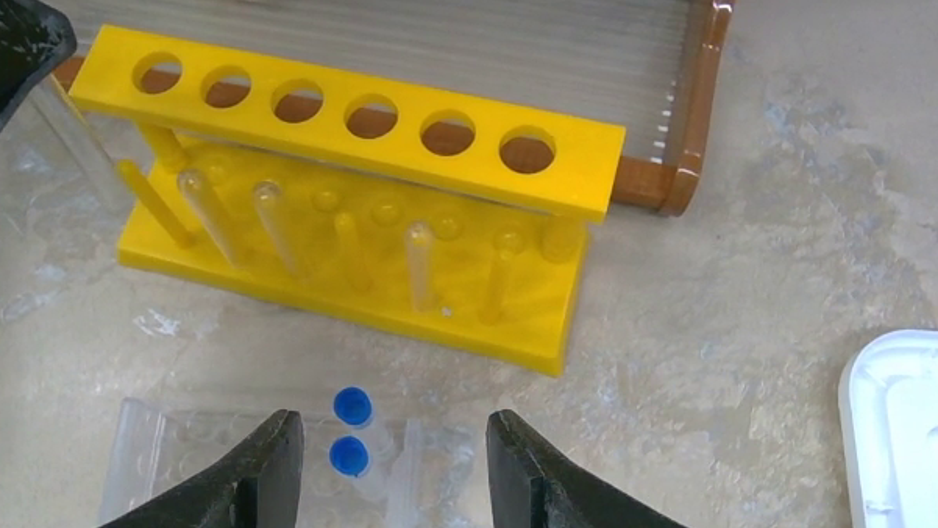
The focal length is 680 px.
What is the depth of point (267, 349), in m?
0.338
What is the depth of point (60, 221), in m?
0.368
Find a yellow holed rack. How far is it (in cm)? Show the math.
Pixel: (348, 217)
Endpoints: (145, 137), (584, 250)
Apparent size = sqrt((584 - 145)^2 + (250 - 137)^2) = 453 px
Actual size: about 22.1 cm
Distance from the camera = focal length * actual size / apparent size = 680 * 22.1 / 453 = 33.2 cm
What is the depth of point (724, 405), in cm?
31.5
